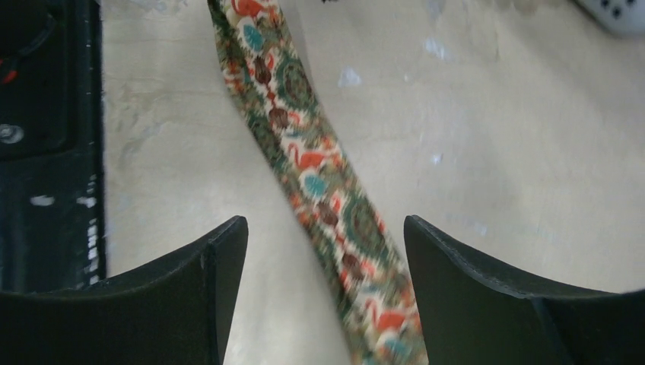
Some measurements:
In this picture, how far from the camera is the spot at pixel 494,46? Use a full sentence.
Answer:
From where the picture was taken, the spot at pixel 494,46 is about 9.7 inches away.
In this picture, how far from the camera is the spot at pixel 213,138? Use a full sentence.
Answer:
From where the picture was taken, the spot at pixel 213,138 is about 9.1 inches away.
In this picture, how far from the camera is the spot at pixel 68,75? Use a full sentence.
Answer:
From where the picture was taken, the spot at pixel 68,75 is about 9.2 inches away.
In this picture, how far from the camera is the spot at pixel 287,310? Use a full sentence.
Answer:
From where the picture was taken, the spot at pixel 287,310 is about 8.0 inches away.
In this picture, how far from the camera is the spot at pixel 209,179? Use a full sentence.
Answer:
From where the picture was taken, the spot at pixel 209,179 is about 8.8 inches away.
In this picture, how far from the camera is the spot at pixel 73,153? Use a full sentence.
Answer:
From where the picture was taken, the spot at pixel 73,153 is about 8.8 inches away.
